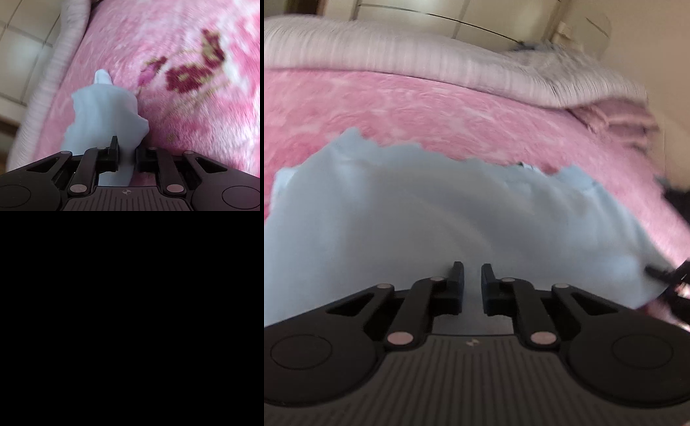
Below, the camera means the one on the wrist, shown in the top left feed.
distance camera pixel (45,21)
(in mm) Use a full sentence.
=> The estimated depth of pixel (45,21) from the camera is 1706 mm.
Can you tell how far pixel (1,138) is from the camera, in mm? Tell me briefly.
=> The distance between the lens and pixel (1,138) is 2649 mm.
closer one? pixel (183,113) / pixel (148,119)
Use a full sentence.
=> Of pixel (183,113) and pixel (148,119), the lower depth value goes to pixel (183,113).
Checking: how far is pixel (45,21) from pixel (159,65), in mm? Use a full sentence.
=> The direct distance between pixel (45,21) and pixel (159,65) works out to 2159 mm.
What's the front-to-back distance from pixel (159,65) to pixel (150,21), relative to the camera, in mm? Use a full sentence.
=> From the viewpoint, pixel (150,21) is farther than pixel (159,65) by approximately 51 mm.
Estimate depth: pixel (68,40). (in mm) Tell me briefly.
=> By my estimate, pixel (68,40) is 678 mm from the camera.
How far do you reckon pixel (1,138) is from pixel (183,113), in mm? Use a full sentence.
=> Pixel (183,113) lies at a distance from pixel (1,138) of about 3794 mm.
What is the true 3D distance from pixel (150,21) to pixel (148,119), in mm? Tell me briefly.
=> As the crow flies, pixel (150,21) to pixel (148,119) is 153 mm.
